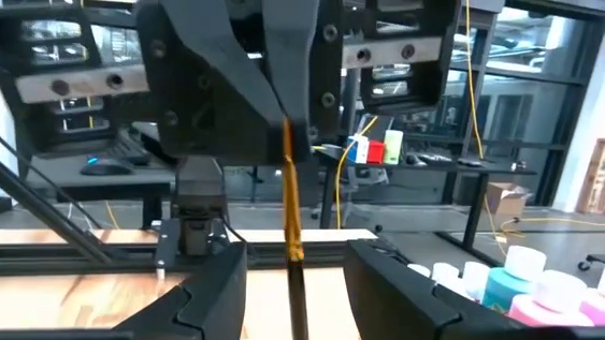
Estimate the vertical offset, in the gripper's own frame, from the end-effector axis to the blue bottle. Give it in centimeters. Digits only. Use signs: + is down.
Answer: 12.3
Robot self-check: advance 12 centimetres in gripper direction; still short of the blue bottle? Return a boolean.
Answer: True
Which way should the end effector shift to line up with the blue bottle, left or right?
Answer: right
